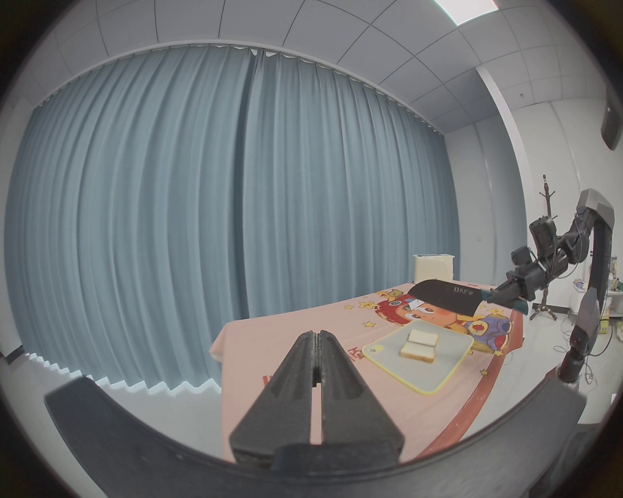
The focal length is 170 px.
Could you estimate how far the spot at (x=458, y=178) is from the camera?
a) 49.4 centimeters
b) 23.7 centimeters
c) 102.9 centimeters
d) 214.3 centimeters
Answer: d
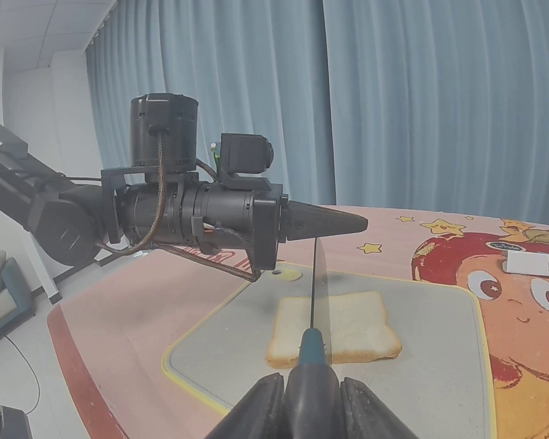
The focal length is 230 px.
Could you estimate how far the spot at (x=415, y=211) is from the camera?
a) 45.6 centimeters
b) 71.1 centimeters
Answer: a
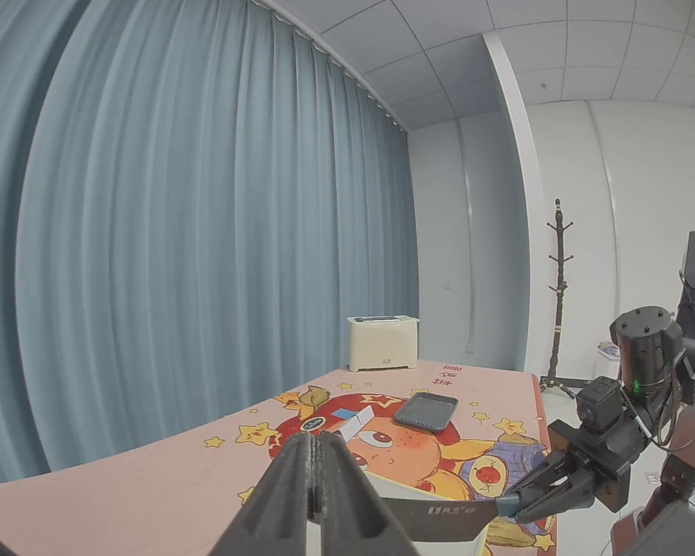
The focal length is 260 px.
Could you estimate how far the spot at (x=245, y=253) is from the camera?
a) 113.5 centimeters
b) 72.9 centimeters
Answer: a
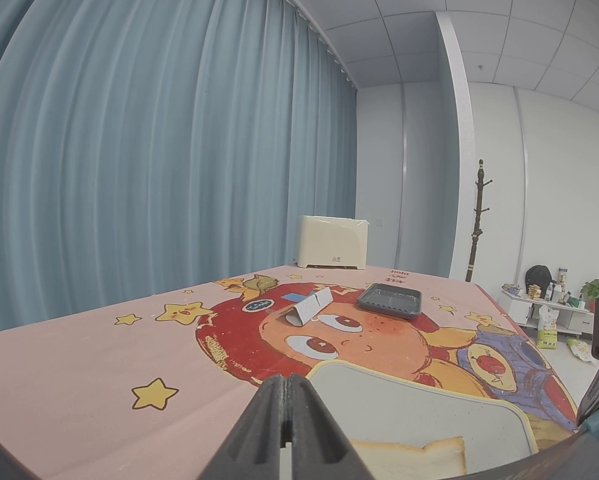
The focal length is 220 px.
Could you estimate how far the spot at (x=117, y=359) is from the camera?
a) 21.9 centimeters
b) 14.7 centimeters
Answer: b
